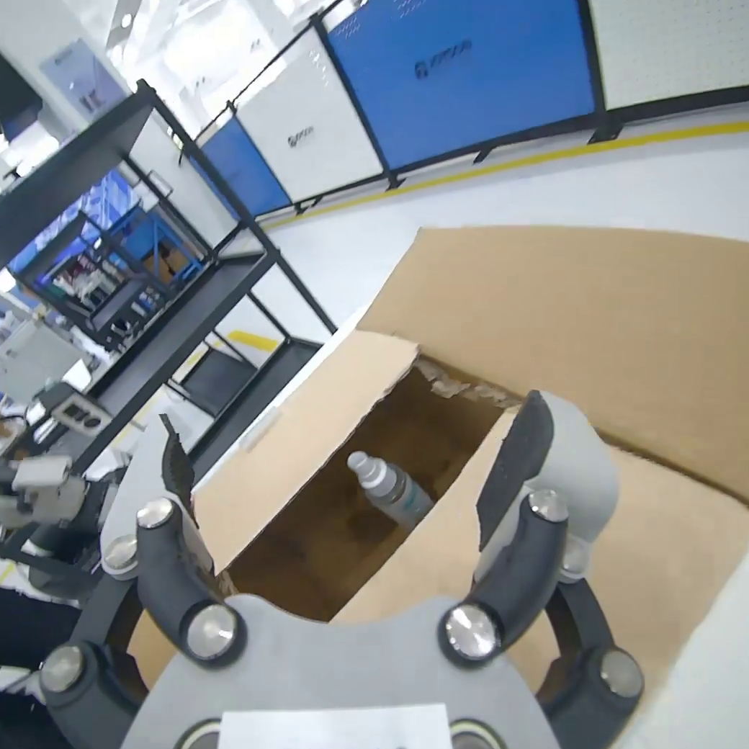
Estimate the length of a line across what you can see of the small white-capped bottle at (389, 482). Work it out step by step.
Physical span: about 3.4 cm
Edge pixels: (372, 503), (401, 468)
Apparent span = sqrt((401 - 372)^2 + (503 - 468)^2) = 45 px
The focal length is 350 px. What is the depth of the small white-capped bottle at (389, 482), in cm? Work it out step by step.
Distance from the camera = focal length * physical span / apparent span = 350 * 3.4 / 45 = 26.4 cm
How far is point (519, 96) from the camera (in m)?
1.75
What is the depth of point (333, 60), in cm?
211.9
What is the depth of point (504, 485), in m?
0.09
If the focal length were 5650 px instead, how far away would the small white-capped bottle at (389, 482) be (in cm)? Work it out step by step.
Distance from the camera = focal length * physical span / apparent span = 5650 * 3.4 / 45 = 426.9 cm
